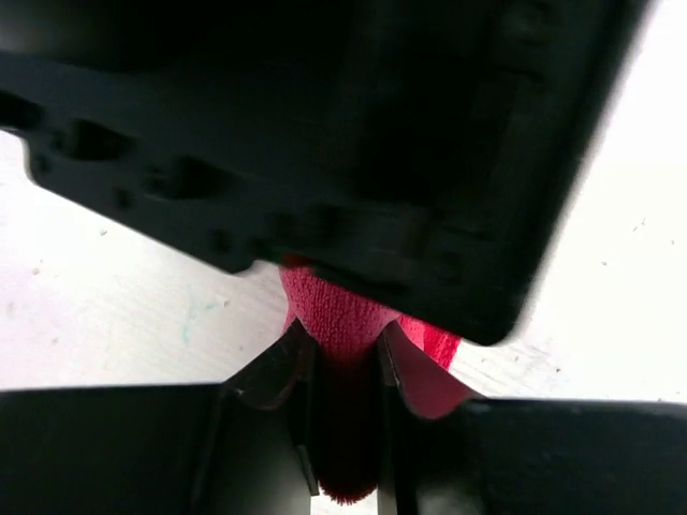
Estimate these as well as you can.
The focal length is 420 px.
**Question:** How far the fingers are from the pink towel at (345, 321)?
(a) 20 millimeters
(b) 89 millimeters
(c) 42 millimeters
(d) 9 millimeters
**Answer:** (c)

